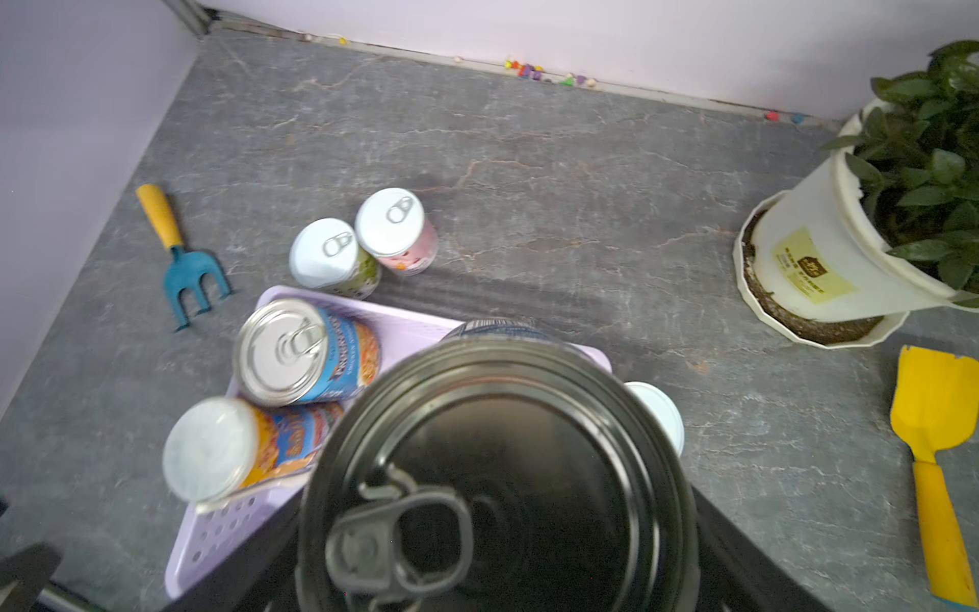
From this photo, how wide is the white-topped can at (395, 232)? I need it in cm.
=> Approximately 7.2cm.
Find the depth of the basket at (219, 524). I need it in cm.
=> Approximately 31.5cm.
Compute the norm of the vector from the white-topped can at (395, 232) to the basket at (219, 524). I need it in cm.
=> Approximately 30.2cm.
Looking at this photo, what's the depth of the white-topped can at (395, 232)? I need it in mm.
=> Approximately 362mm.
